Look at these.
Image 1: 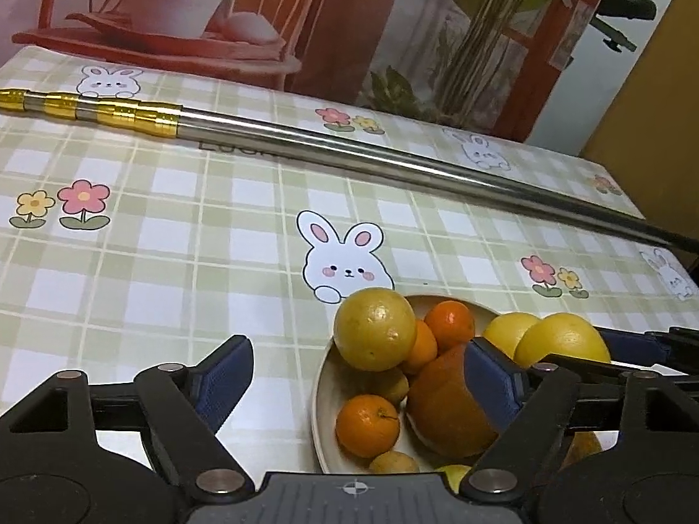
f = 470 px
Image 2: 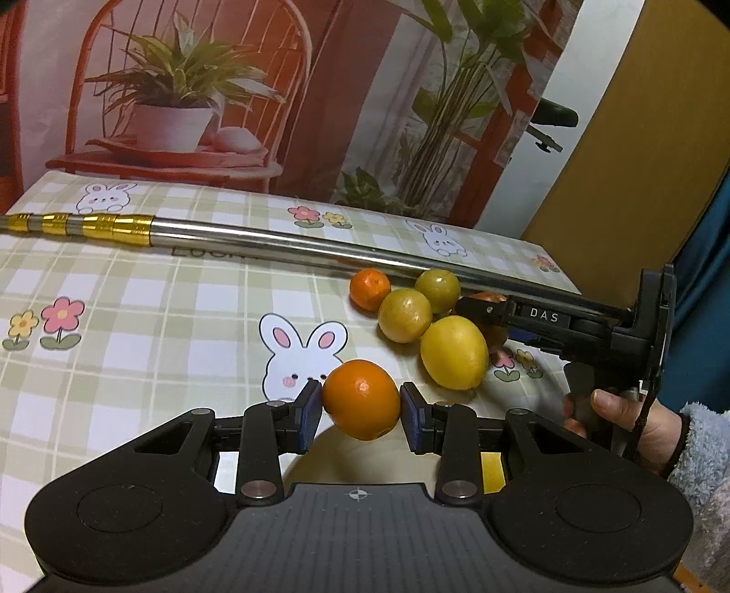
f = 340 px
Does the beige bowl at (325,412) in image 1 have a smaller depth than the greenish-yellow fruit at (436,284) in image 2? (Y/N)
Y
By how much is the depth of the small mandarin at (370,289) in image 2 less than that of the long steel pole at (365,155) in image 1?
12.9 centimetres
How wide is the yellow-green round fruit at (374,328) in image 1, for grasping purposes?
4.5 centimetres
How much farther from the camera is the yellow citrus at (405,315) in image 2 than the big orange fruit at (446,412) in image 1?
4.8 centimetres
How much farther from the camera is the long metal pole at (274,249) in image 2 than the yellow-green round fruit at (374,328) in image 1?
7.5 centimetres
